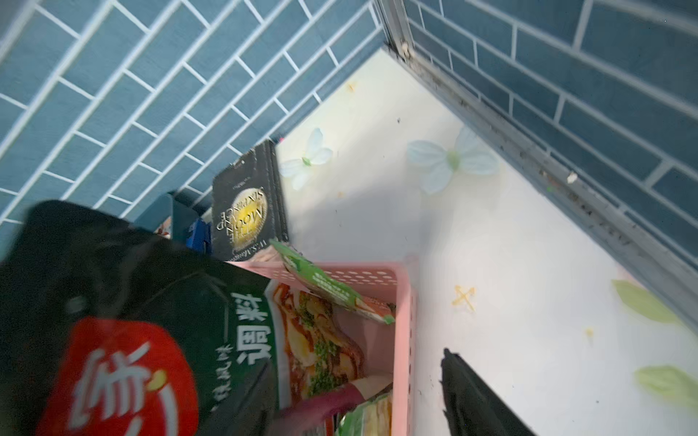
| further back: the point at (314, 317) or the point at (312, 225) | the point at (312, 225) |
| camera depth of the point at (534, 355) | 21.4 centimetres |
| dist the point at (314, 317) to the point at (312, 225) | 15.2 centimetres |
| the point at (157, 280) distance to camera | 13.1 centimetres |
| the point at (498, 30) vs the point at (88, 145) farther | the point at (88, 145) |
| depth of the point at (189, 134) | 43.7 centimetres |
